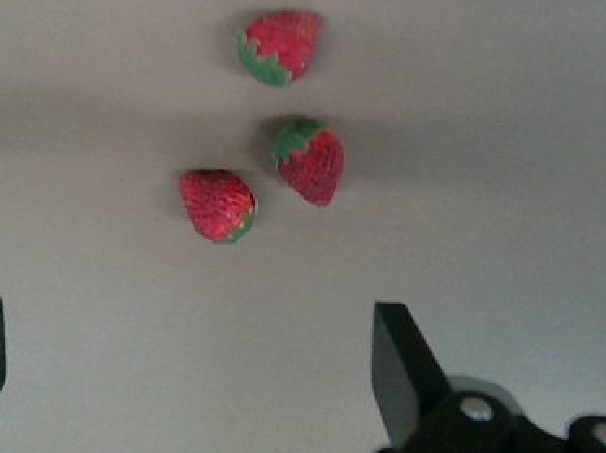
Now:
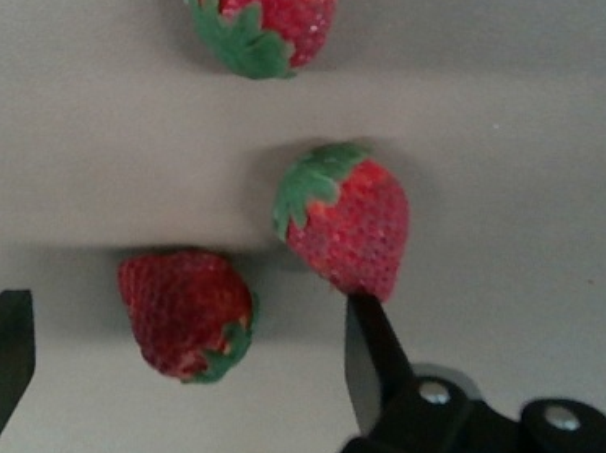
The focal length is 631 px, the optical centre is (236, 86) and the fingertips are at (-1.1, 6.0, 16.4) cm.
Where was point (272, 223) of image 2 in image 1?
[270, 159]
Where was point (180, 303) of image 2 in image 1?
[216, 202]
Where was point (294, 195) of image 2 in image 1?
[284, 146]
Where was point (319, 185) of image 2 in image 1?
[298, 142]
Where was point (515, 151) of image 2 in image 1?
[406, 127]
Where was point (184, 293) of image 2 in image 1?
[219, 197]
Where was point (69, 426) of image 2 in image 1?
[146, 262]
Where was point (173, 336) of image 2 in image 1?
[211, 219]
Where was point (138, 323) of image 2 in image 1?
[191, 211]
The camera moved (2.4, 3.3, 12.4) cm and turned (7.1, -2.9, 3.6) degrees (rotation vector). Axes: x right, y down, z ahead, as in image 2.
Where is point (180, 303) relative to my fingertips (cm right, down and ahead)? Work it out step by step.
In image 1: (216, 202)
Lens distortion: small
With the camera's turn undone = (216, 202) rotated by (-7.1, 2.9, -3.6) degrees = (258, 285)
Parallax in x = 258 − 180 = 78 px
Pixels from centre = 258 − 236 = 22 px
Depth = (focal length × move right − pixels from centre × move ahead) / parallax = (631 × 2.4 − 22 × 12.4) / 78 = (1514.4 − 272.8) / 78 = 1241.6 / 78 = 15.9 cm
Right of the camera = (x − centre x) × depth / focal length = (180 − 236) × 15.9 / 631 = -1.4 cm
Down from the camera = (y − centre y) × depth / focal length = (303 − 86) × 15.9 / 631 = 5.5 cm
Offset = (right, down, depth) − fingertips = (-1.4, 5.5, 15.9) − (-1.1, 6.0, 16.4) = (-0.3, -0.5, -0.5) cm
Would the fingertips close on that exact spot? yes
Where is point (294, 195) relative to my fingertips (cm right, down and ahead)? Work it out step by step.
In image 1: (284, 146)
Lens distortion: small, but the parallax is too slight for a reliable depth
Estimated depth ≈ 15.3 cm
Right of the camera = (x − centre x) × depth / focal length = (294 − 236) × 15.3 / 631 = 1.4 cm
Down from the camera = (y − centre y) × depth / focal length = (195 − 86) × 15.3 / 631 = 2.6 cm
Offset = (right, down, depth) − fingertips = (1.4, 2.6, 15.3) − (-1.1, 6.0, 16.4) = (2.5, -3.4, -1.1) cm
Would the fingertips close on that exact spot? no
